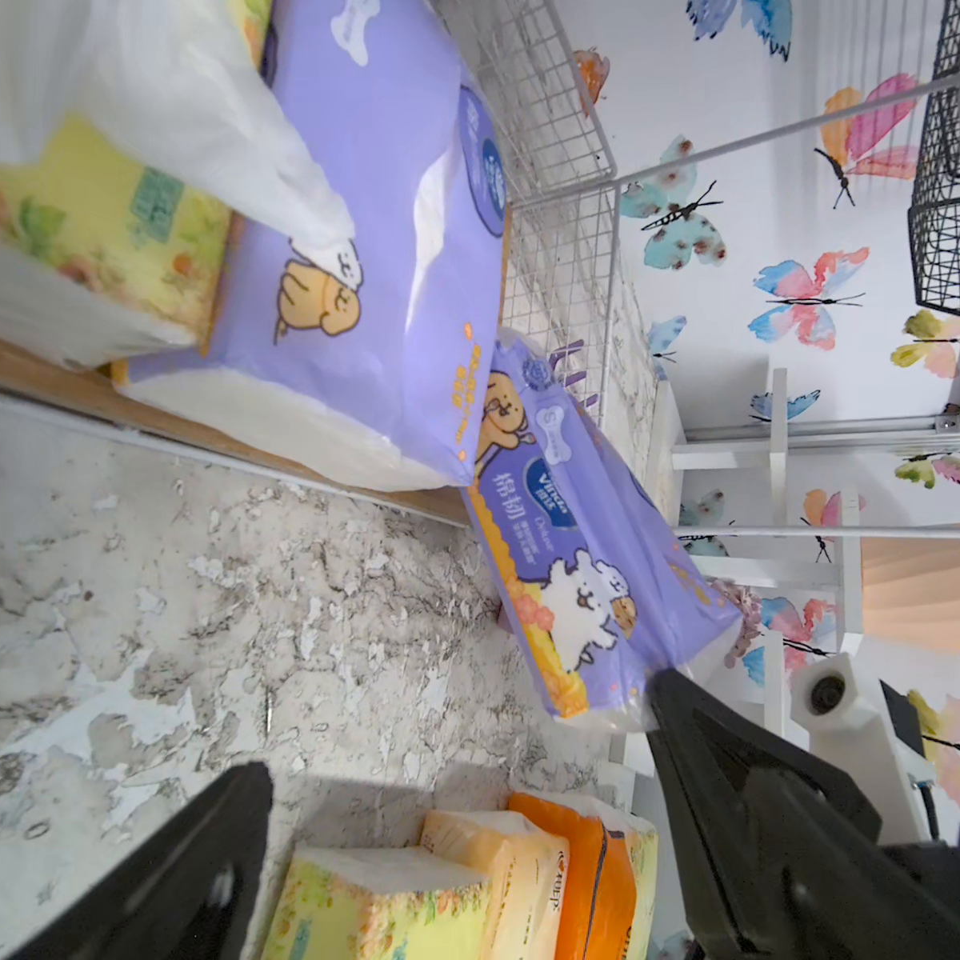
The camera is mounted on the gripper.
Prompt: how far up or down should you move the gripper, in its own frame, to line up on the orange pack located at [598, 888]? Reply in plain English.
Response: The up/down offset of the orange pack located at [598, 888] from the tool axis, in gripper coordinates, is 25.9 cm down.

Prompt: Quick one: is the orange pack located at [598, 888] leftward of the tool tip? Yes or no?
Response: No

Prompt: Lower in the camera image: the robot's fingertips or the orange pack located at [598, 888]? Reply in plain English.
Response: In the camera image, the orange pack located at [598, 888] appears lower than the robot's fingertips.

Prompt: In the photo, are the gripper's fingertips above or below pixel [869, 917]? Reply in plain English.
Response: In the photo, the gripper's fingertips are above pixel [869, 917].

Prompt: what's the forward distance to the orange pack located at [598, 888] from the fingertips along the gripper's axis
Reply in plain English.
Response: The approach depth from the fingertips to the orange pack located at [598, 888] is about 12.6 cm.

